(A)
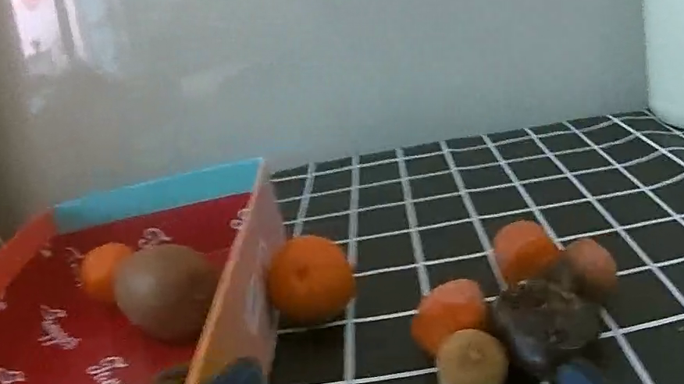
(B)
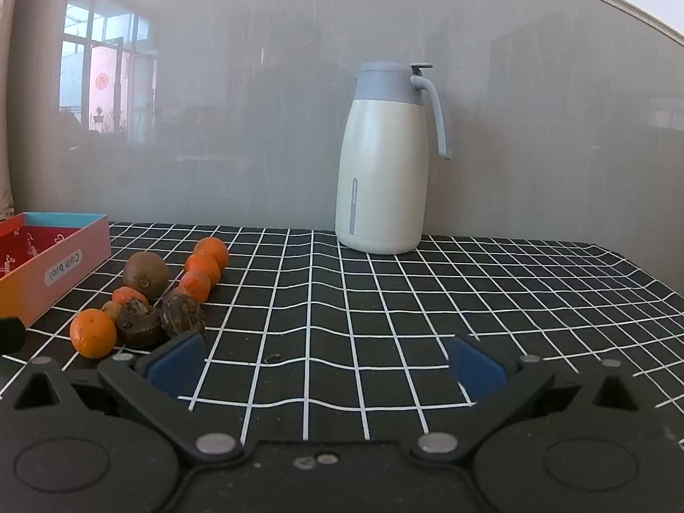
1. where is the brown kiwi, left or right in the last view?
left
